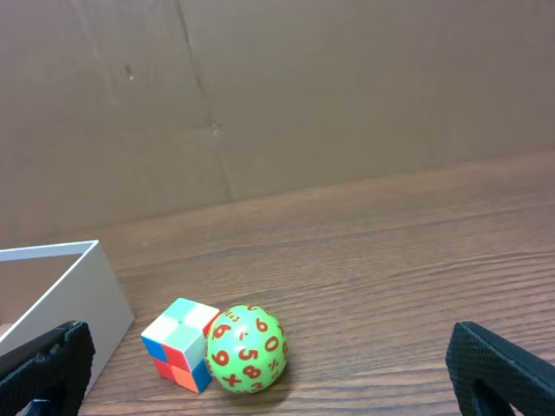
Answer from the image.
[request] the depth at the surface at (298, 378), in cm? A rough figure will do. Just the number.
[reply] 30
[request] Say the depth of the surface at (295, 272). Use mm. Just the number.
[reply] 435
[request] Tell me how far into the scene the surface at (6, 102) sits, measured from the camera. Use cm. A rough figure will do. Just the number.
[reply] 57
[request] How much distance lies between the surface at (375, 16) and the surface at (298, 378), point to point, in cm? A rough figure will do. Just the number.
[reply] 47
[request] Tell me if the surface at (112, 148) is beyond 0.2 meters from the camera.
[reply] Yes.
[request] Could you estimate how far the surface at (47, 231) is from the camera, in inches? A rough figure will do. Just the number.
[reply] 27
